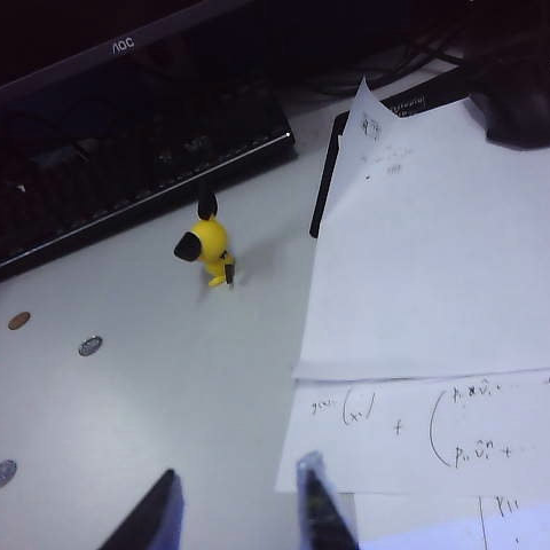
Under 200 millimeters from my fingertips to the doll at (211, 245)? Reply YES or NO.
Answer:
NO.
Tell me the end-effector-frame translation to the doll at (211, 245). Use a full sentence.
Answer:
The gripper should go 52 millimeters left, 97 millimeters down and 267 millimeters forward.
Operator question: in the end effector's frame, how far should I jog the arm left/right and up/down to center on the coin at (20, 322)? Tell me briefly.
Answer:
Move the gripper 233 millimeters left and 196 millimeters down.
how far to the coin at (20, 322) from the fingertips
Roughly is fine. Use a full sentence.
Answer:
The straight-line distance between the gripper tips and the coin at (20, 322) is 430 millimeters.
